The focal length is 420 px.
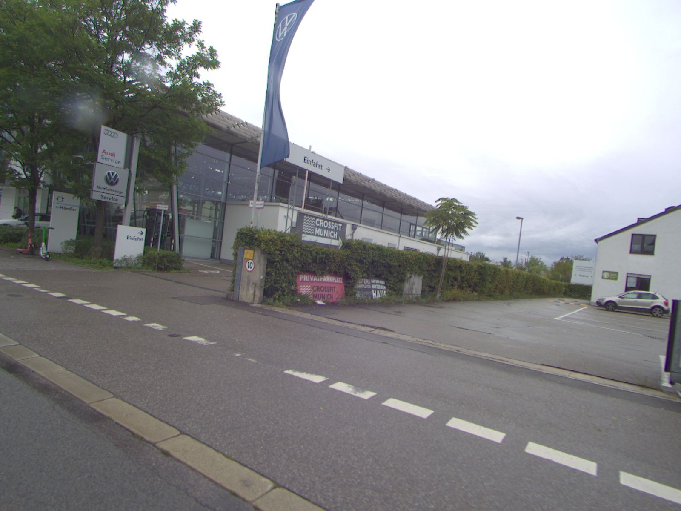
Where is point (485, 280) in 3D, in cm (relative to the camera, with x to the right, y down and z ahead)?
(843, 139, 2416)

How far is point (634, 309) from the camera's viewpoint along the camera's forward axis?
26.1 meters

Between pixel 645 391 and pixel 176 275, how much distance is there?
1406cm

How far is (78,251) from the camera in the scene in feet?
55.2

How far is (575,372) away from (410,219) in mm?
38759

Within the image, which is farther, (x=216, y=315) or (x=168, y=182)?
(x=168, y=182)

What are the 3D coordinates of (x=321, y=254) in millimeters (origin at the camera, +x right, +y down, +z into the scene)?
(-525, -12, 11506)

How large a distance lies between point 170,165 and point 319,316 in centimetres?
1202

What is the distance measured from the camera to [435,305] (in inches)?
623

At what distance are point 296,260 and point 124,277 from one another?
19.3 feet

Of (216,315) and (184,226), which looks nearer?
(216,315)

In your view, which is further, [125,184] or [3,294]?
[125,184]

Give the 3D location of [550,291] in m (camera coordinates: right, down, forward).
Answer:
(21.81, 3.60, 43.12)

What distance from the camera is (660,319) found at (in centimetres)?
2337

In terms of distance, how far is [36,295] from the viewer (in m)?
8.79

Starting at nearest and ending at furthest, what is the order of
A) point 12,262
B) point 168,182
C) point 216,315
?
point 216,315, point 12,262, point 168,182

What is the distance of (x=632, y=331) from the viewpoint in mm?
16108

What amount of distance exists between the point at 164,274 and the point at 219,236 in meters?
9.34

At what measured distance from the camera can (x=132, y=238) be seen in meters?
15.6

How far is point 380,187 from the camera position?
1289 inches

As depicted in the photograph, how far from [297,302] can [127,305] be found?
3.88 metres

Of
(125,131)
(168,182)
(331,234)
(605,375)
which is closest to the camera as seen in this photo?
(605,375)

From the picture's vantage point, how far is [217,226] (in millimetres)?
24670
